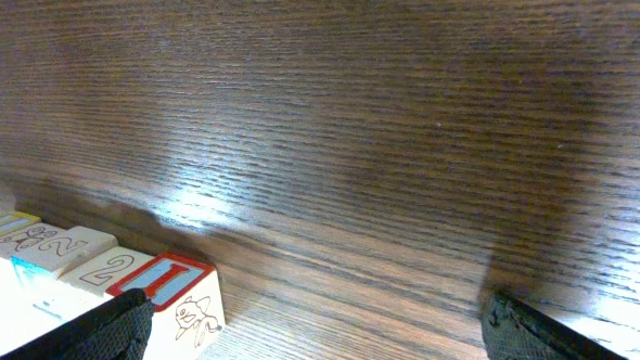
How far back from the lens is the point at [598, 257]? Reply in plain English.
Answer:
About 8.4cm.
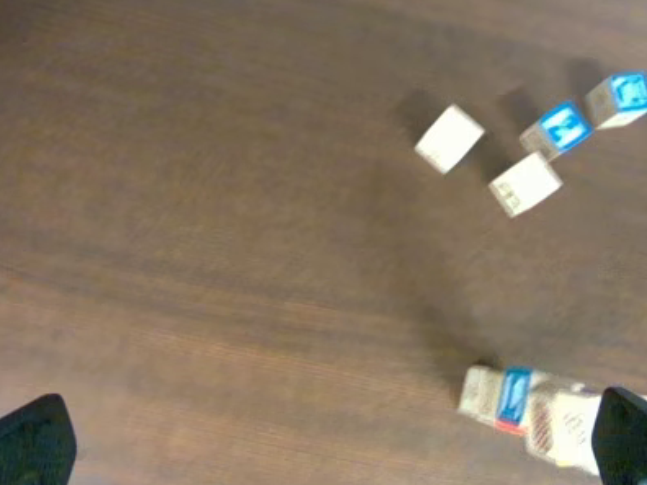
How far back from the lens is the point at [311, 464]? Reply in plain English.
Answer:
About 34.9cm.
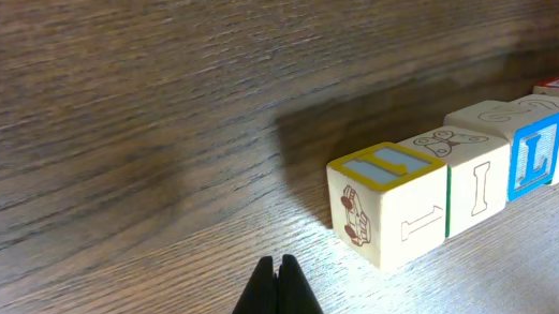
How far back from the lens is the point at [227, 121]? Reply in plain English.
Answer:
About 10.8cm.
